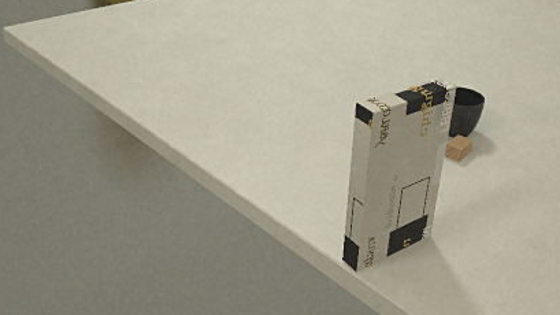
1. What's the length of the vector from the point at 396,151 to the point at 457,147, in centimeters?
approx. 27 cm
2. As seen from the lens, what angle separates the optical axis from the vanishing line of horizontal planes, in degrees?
approx. 32°
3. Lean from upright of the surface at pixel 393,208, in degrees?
approx. 0°
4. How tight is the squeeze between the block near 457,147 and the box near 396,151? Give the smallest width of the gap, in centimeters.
approx. 16 cm
